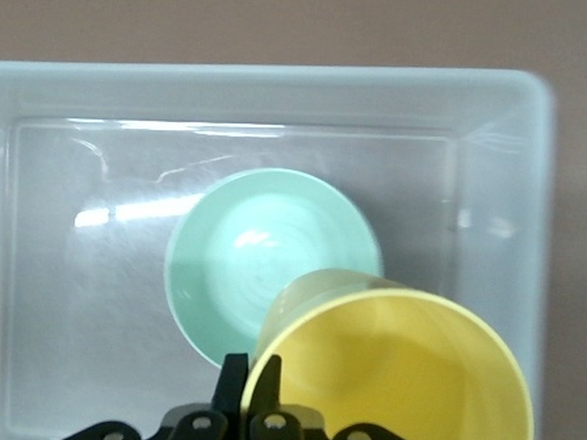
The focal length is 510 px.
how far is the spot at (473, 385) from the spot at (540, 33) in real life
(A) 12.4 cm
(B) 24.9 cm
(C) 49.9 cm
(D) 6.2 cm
B

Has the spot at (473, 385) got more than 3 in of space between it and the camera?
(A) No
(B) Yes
B

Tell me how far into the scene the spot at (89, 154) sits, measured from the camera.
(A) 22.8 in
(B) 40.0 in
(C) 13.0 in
C

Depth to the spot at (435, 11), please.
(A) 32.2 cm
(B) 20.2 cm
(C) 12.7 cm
A

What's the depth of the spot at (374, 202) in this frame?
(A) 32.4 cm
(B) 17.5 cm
A

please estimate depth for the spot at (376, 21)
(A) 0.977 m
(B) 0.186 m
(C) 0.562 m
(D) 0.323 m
D

